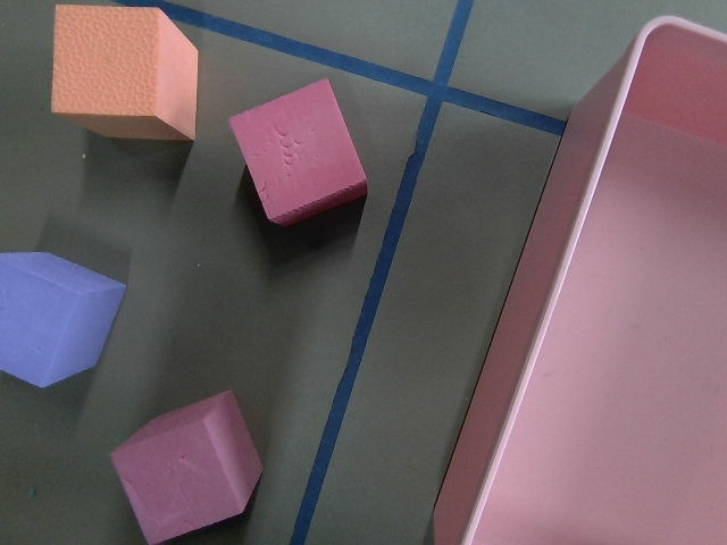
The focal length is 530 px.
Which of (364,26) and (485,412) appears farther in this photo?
(364,26)

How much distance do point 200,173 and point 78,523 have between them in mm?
258

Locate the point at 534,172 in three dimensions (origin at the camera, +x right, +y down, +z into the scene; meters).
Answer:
(0.112, -0.065, 0.347)

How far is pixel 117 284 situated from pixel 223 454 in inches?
5.29

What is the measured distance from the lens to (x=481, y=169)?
0.347 m

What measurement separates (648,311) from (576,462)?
11.2 centimetres

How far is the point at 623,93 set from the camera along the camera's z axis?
246mm

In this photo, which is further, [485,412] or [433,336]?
[433,336]

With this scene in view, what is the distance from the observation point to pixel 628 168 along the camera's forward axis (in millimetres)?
344

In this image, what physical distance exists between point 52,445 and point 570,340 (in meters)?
0.360

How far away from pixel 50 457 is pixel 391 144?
1.040 ft

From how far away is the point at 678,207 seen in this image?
0.344 meters

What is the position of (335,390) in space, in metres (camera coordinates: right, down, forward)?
(-0.020, 0.081, 0.355)

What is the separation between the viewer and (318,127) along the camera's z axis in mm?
292

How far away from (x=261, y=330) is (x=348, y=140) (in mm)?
143

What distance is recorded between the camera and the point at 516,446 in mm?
353

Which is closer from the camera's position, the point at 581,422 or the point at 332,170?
the point at 332,170

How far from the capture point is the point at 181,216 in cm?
35.3

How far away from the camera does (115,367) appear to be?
1.175 feet

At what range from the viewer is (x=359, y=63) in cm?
34.6

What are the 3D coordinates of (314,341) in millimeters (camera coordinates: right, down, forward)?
(-34, 48, 354)
